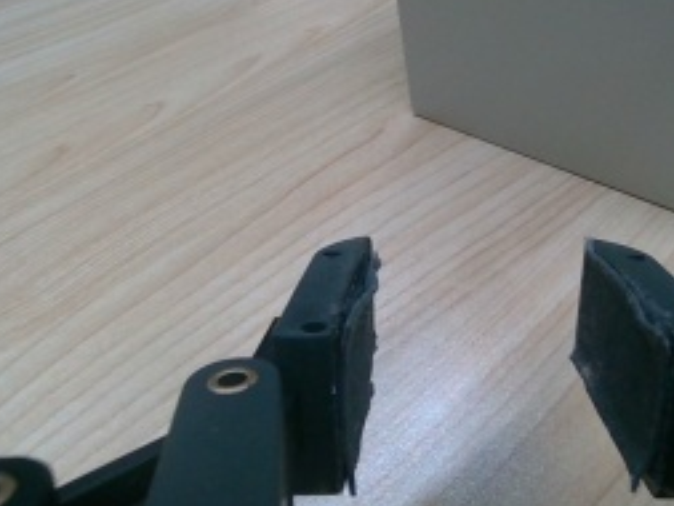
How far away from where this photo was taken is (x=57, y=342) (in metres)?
0.176

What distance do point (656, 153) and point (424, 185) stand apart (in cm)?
7.2

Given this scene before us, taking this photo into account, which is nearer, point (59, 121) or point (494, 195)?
point (494, 195)

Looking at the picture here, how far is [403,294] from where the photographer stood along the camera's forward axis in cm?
16.1

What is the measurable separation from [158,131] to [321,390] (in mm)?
196

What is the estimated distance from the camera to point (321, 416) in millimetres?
78

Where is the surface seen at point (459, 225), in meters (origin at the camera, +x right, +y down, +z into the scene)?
(0.038, -0.009, 0.176)

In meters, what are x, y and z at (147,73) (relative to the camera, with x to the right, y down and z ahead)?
(-0.087, -0.084, 0.287)

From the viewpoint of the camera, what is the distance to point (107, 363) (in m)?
0.166

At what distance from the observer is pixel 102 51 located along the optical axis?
0.313m

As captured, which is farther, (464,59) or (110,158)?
(110,158)

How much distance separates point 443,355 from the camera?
14.4 centimetres

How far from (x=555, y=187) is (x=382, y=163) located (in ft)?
0.199

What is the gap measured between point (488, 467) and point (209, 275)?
101 mm

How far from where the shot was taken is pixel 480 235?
0.559ft

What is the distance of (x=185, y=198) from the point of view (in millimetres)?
212

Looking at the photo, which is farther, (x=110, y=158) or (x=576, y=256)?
(x=110, y=158)

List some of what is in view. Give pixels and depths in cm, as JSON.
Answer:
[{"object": "wooden worktop", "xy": [97, 161], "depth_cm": 24.0}]
